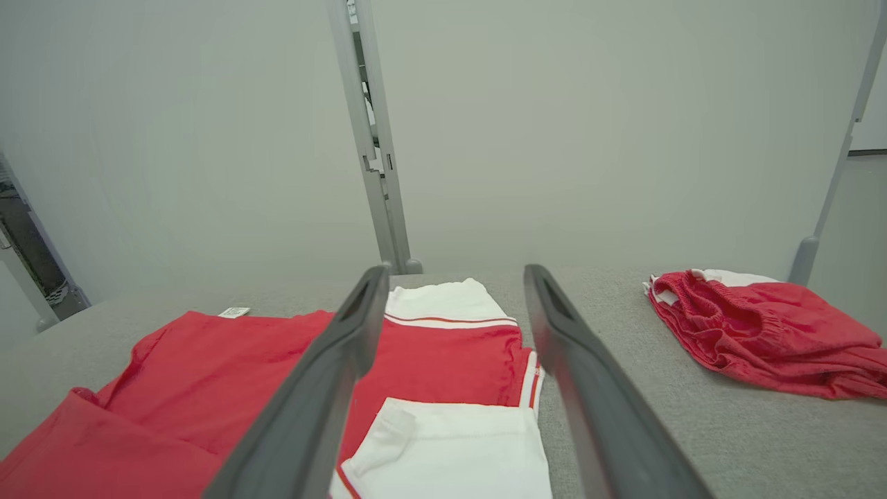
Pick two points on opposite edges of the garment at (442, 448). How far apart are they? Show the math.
Real size: about 12.6 cm
Edge pixels: (358, 448), (542, 448)
Size in the image = 542 - 358 = 184 px
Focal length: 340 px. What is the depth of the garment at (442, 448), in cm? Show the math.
Depth = focal length * real size / size in the image = 340 * 12.6 / 184 = 23.3 cm
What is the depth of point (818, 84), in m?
0.627
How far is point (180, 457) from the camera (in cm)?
24.3
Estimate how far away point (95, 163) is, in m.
0.830
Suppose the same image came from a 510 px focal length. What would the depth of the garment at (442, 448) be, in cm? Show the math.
Depth = focal length * real size / size in the image = 510 * 12.6 / 184 = 34.9 cm
